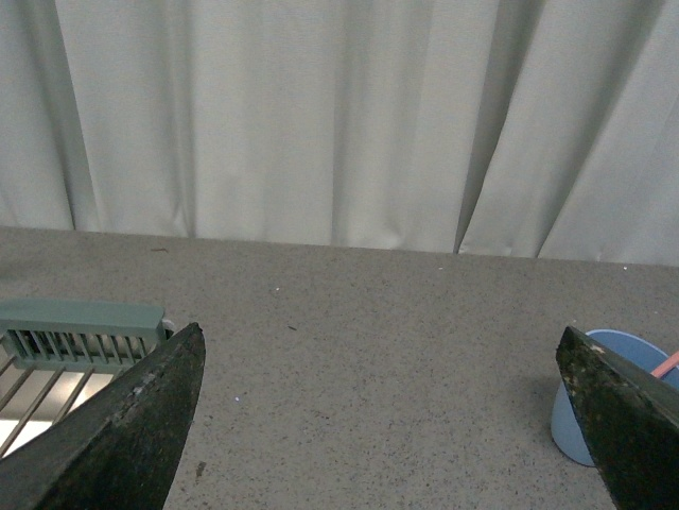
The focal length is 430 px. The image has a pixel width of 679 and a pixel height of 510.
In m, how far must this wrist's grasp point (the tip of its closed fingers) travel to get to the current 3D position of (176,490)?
0.313

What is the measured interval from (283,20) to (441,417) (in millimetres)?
454

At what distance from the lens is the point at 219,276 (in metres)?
0.566

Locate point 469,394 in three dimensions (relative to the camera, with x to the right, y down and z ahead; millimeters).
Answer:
(133, 136, 431)

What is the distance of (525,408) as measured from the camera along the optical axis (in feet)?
1.379

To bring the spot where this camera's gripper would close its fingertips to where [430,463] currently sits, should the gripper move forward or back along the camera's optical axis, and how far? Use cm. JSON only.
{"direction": "forward", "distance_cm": 26.4}

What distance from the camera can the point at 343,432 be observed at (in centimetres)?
38.5

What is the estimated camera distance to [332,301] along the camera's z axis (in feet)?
1.767

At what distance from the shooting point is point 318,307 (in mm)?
527

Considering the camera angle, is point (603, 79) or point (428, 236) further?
point (428, 236)

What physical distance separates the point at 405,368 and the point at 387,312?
0.294ft

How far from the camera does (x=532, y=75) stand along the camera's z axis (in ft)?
1.620

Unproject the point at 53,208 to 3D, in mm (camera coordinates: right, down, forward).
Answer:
(-421, -78, 619)

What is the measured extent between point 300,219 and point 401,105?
0.208 meters

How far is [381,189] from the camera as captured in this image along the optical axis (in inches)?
23.41

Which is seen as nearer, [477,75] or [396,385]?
[396,385]

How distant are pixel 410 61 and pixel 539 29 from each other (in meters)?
0.145

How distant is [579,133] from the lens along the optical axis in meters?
0.552

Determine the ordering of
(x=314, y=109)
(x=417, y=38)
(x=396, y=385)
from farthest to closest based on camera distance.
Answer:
1. (x=314, y=109)
2. (x=417, y=38)
3. (x=396, y=385)

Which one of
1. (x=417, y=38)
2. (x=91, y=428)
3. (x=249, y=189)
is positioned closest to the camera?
(x=91, y=428)

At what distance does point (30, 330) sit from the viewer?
16.97 inches

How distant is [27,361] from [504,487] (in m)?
0.490

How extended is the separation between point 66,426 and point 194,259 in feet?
1.813

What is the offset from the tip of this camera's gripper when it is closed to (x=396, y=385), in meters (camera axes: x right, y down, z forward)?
(0.048, 0.108, 0.333)

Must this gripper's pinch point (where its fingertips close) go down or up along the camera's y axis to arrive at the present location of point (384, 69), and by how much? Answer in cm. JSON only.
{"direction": "up", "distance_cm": 24.9}

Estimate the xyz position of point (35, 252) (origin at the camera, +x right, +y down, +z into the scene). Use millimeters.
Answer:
(-423, -13, 585)

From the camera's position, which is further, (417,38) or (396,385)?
(417,38)
